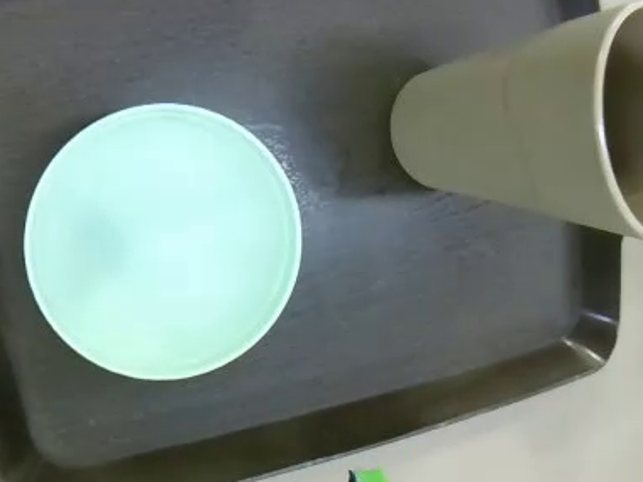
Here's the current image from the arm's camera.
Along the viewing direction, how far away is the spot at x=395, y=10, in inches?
12.6 inches.
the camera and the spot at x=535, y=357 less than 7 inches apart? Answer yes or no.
No.
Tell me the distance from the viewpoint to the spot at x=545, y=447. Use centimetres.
41.5 centimetres.
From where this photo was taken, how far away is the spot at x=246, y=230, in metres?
0.287 metres.
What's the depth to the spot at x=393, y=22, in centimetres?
32.0 centimetres.
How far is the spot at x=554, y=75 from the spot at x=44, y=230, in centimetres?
20.2 centimetres.
